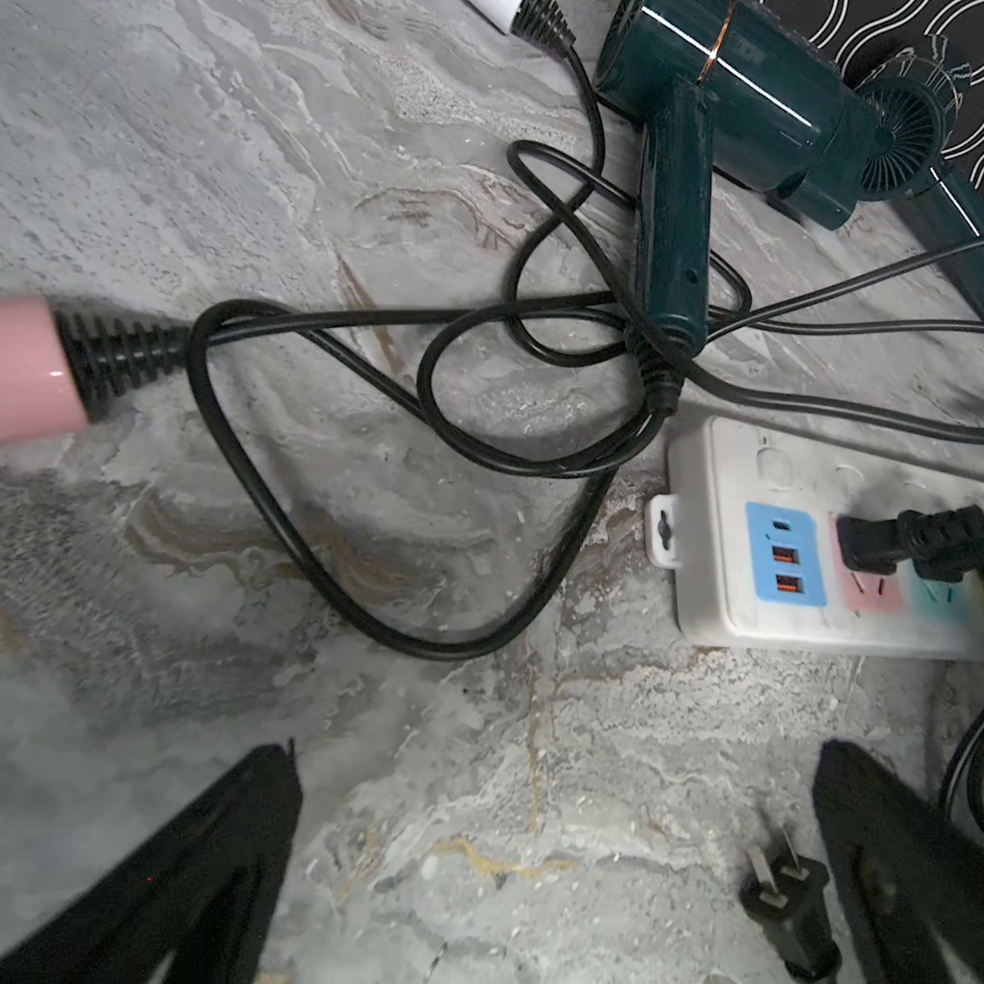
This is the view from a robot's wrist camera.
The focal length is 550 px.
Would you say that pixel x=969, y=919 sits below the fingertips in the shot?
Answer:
yes
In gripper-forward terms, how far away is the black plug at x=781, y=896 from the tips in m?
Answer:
0.038 m
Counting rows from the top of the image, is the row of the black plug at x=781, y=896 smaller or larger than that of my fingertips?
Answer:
larger
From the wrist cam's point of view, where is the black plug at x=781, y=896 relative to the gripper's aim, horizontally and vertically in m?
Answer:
right 0.072 m; down 0.110 m
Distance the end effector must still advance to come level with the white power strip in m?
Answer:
0.123 m
